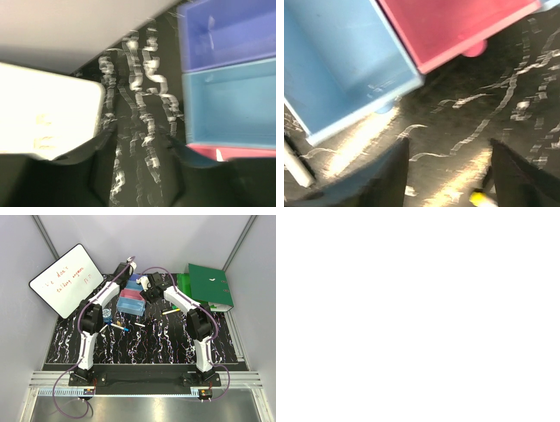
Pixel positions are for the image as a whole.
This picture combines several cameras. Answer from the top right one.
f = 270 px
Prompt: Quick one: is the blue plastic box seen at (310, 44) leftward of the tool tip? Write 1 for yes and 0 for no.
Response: 1

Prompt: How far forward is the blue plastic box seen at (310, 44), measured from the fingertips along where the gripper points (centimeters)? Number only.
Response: 9.2

